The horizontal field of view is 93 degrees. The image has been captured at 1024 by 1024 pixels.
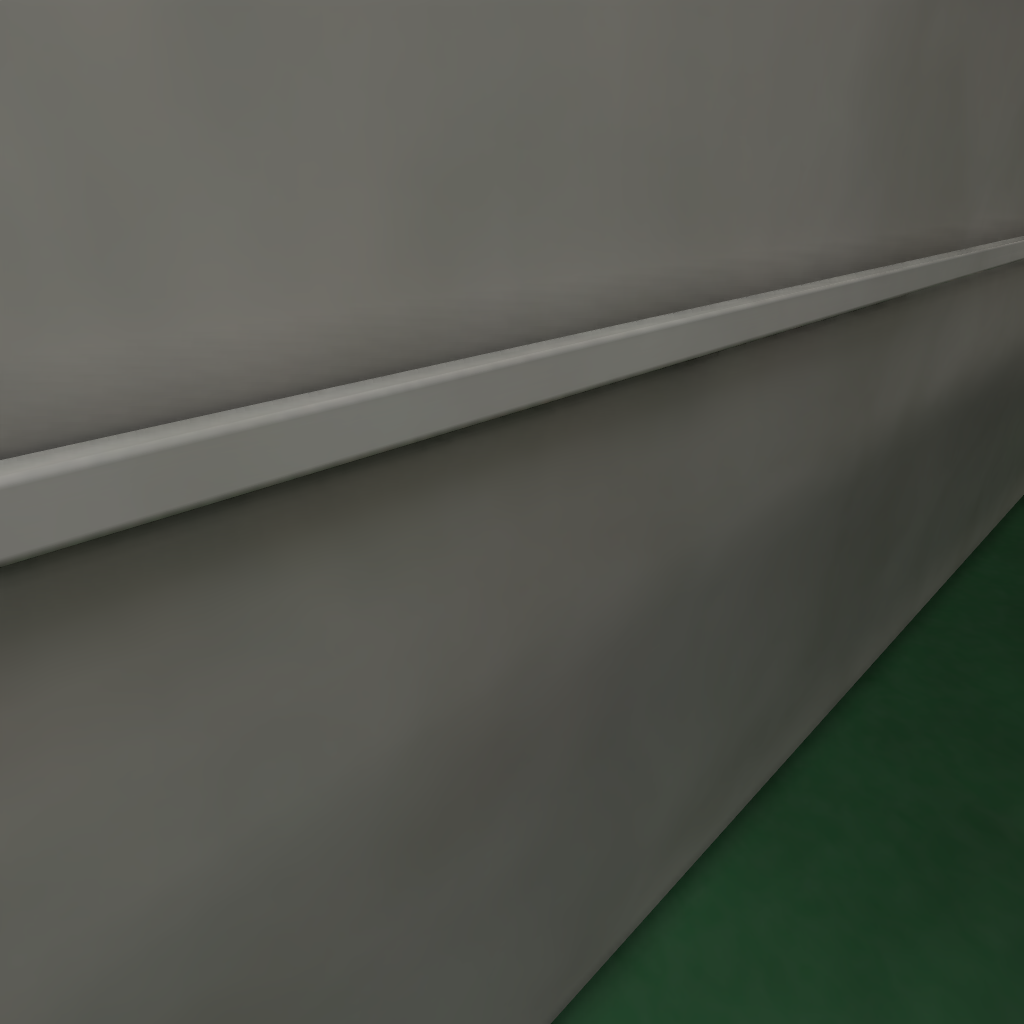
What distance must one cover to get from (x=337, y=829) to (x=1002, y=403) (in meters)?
1.819

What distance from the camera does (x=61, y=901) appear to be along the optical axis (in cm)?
28.8

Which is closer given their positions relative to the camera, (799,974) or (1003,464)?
(799,974)

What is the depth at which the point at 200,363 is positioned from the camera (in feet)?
0.835

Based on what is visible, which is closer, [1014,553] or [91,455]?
[91,455]

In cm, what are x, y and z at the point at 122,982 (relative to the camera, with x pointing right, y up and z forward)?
(-26.2, -31.6, 32.3)

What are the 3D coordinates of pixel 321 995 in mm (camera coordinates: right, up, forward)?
(-172, -437, 435)

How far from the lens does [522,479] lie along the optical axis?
0.404 meters

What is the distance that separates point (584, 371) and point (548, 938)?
74.8 centimetres

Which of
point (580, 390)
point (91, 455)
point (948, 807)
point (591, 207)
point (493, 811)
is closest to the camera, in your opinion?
point (91, 455)

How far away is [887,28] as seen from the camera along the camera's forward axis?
1.726ft

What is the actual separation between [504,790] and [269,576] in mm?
355

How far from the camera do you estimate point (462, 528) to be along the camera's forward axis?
1.253 feet

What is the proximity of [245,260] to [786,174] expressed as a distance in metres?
0.532

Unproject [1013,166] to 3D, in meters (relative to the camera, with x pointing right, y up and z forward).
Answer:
(0.898, 0.619, 0.862)

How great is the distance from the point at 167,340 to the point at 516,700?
403mm

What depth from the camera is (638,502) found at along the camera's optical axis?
19.81 inches

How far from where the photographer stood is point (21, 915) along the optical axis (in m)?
0.277

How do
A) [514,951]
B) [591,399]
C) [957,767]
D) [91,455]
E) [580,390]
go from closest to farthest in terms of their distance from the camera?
[91,455], [580,390], [591,399], [514,951], [957,767]

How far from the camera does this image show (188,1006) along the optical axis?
1.175 feet

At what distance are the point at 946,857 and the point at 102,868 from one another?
4.101 feet

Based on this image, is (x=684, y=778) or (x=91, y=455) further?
(x=684, y=778)

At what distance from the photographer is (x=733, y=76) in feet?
1.364
